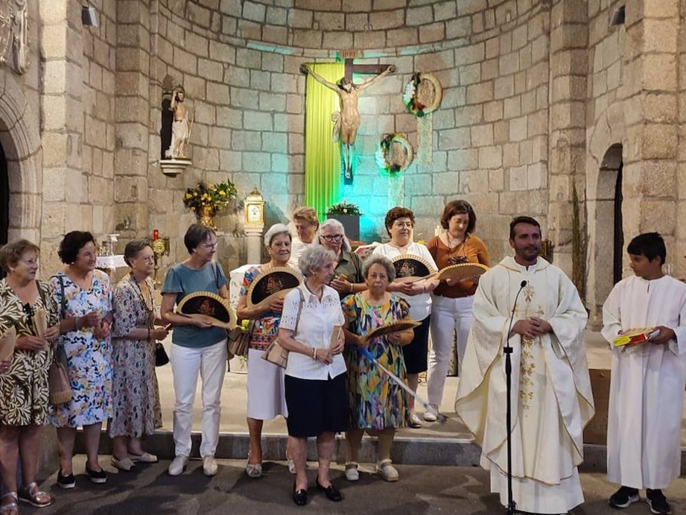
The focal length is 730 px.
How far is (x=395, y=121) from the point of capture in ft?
39.9

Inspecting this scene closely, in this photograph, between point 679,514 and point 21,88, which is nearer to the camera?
point 679,514

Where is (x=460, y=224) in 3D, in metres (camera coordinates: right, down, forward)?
(0.79, -0.22, 4.93)

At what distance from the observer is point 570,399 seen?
139 inches

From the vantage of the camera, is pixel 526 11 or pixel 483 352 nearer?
pixel 483 352

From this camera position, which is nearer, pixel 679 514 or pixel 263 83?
pixel 679 514

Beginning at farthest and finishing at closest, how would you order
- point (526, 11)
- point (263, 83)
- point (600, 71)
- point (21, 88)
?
point (263, 83) → point (526, 11) → point (600, 71) → point (21, 88)

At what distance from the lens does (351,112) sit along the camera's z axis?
39.1ft

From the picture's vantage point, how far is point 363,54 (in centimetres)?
1233

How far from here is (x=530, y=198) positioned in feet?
32.9

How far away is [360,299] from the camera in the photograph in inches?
162

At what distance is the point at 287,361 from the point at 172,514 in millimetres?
953

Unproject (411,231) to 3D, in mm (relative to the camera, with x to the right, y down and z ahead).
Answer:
(453, -172, 4846)

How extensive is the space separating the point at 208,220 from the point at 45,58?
12.0 feet

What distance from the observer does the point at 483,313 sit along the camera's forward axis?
3.69m

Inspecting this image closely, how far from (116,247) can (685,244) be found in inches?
260

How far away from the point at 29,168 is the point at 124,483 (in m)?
4.40

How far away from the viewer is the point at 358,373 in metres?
4.08

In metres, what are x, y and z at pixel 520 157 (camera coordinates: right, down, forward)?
(2.51, -1.41, 10.43)

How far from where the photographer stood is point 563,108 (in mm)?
9176

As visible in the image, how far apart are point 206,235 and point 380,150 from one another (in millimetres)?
8344

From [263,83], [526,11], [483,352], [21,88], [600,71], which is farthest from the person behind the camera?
[263,83]

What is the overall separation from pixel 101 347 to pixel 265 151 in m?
8.54
